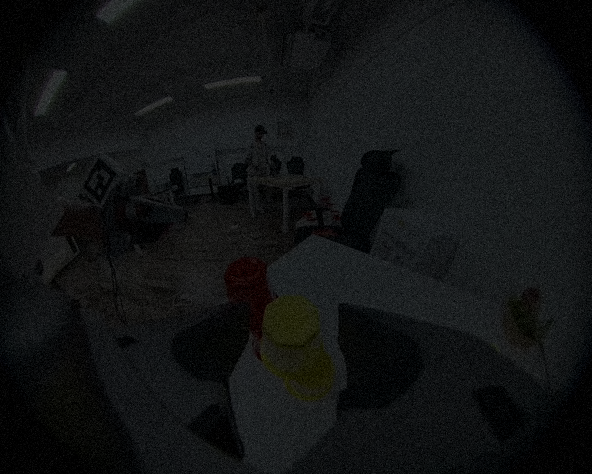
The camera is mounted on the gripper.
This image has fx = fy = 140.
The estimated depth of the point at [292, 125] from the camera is 3.65 metres.
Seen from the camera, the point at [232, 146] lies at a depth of 3.74 metres.
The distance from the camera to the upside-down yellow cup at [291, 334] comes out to 0.08 metres.
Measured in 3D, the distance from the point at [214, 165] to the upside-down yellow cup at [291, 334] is 4.88 metres.
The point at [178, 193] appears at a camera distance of 3.71 metres.
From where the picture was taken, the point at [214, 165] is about 3.66 metres away.
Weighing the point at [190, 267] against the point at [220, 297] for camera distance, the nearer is the point at [220, 297].
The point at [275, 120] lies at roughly 3.50 metres from the camera.
